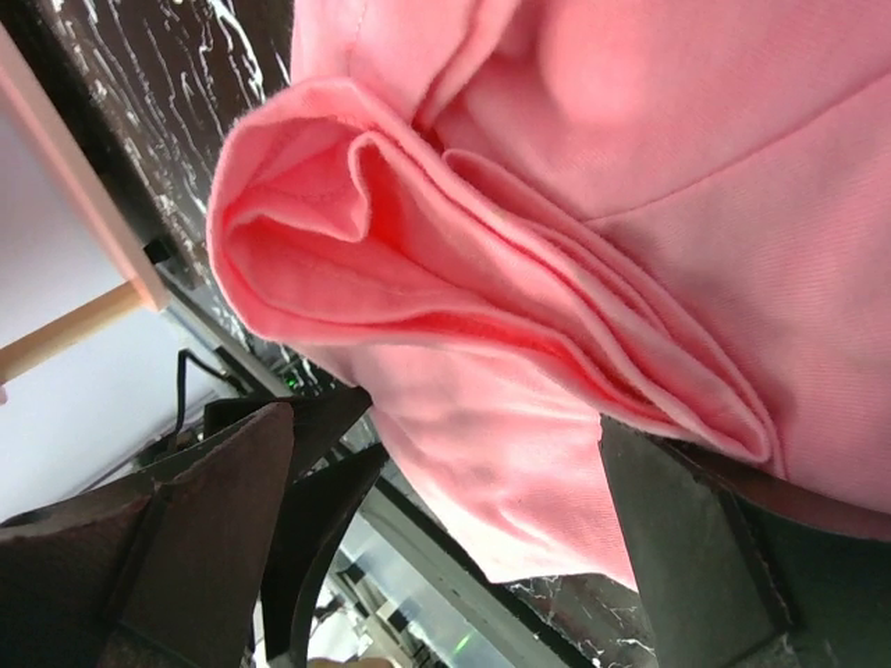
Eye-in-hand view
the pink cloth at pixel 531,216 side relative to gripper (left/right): right
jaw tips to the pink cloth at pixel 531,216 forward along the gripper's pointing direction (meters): 0.007
